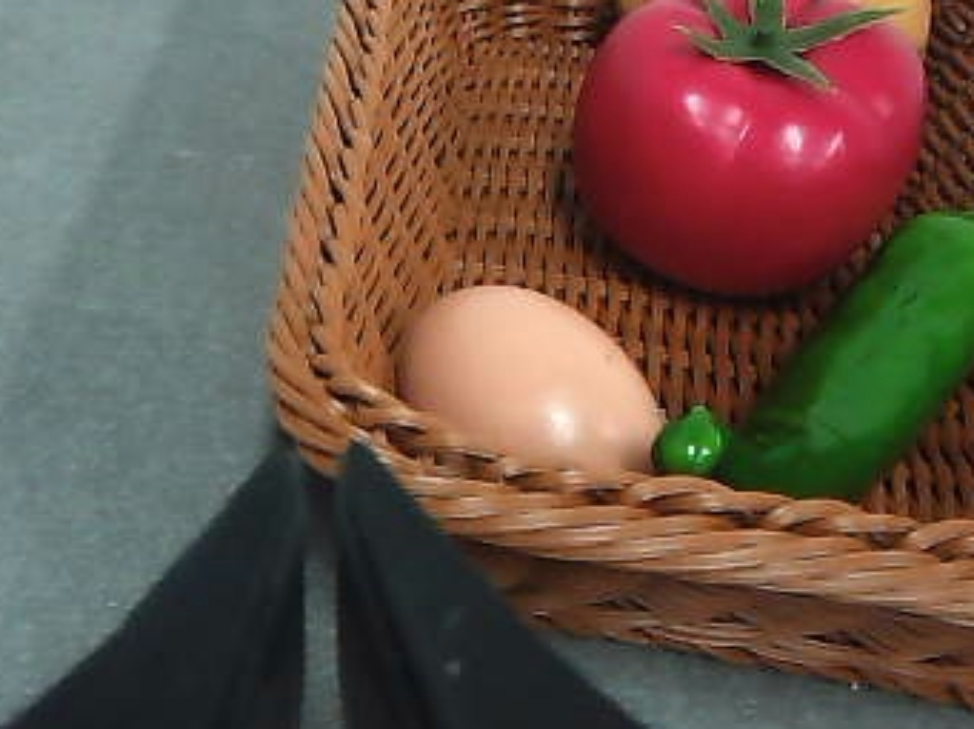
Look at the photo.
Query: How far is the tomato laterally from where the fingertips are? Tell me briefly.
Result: Relative to the jaws, the side-to-side position of the tomato is 0.093 m right.
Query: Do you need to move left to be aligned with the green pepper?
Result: no
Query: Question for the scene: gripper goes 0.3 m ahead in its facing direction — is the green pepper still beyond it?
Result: no
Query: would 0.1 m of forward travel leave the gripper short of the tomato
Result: yes
